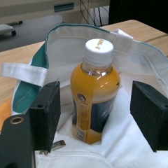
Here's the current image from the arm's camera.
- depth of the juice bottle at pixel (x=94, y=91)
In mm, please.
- 164 mm
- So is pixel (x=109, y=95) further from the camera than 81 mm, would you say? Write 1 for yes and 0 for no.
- 1
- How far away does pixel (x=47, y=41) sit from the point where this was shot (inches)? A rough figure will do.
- 8 in
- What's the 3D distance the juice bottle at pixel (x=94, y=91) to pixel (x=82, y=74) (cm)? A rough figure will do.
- 2 cm
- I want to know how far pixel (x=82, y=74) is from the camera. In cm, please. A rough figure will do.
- 17 cm
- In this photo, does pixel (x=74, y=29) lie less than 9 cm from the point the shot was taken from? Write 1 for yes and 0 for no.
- 0
